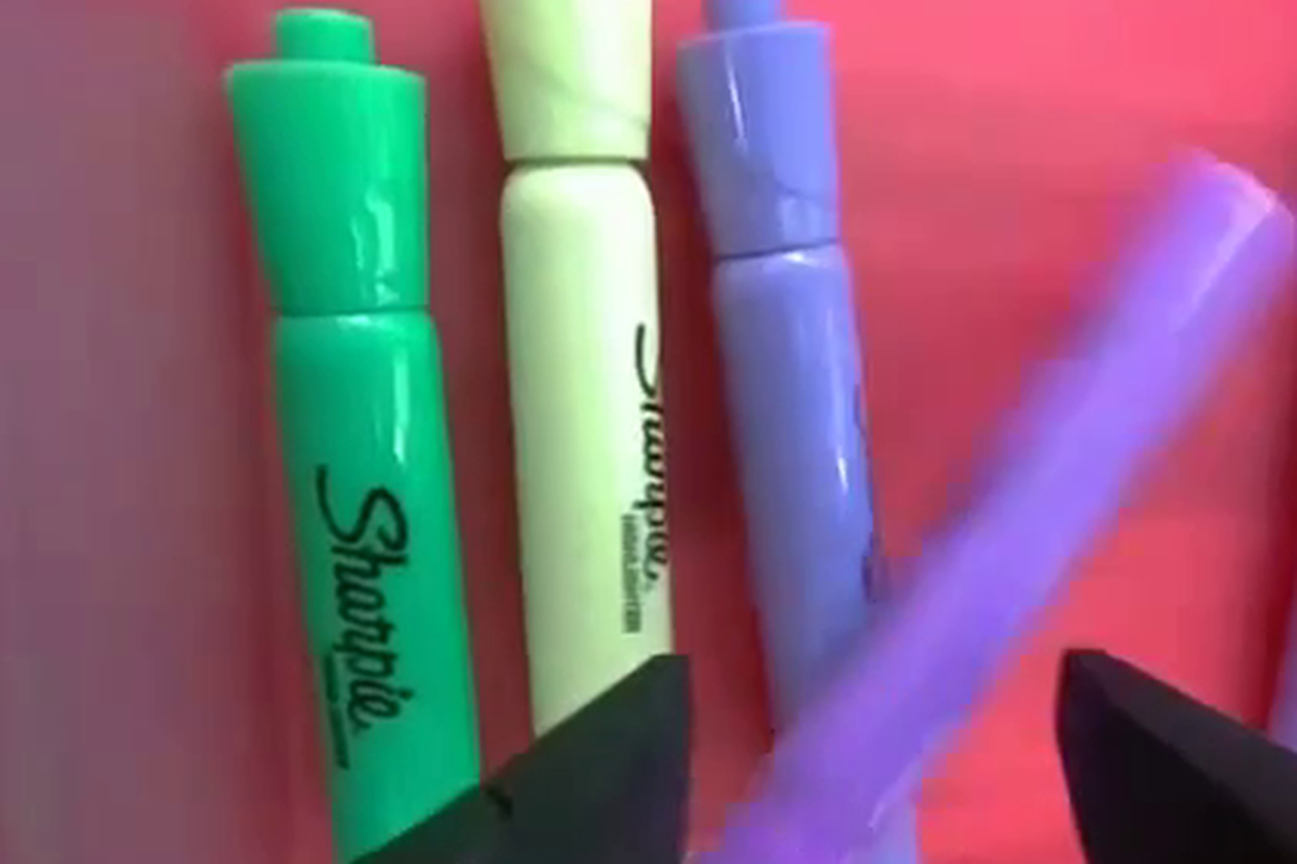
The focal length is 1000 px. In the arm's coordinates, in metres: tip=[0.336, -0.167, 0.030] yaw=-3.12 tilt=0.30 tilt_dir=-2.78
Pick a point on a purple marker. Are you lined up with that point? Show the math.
Purple marker: at (1021, 551)
Spot straight below the gripper: (873, 682)
Offset right in the image ≈ 0.018 m
Offset up in the image ≈ 0.014 m
Image right, in the arm's axes = (cos(yaw), sin(yaw)) = (cos(-3.12), sin(-3.12)) = (-1.000, -0.022)
Image up, in the arm's axes = (-sin(yaw), cos(yaw)) = (0.022, -1.000)
Move = offset right · image right + offset up · image up = 0.018 · (-1.000, -0.022) + 0.014 · (0.022, -1.000) = (-0.018, -0.014) m
New position = tip + move = (0.336, -0.167) + (-0.018, -0.014) = (0.318, -0.181) m
Distance to move = √((-0.018)² + (-0.014)²) = 0.023 m
Lined up (within 0.02 m)? 0.023 ≥ 0.02, so no
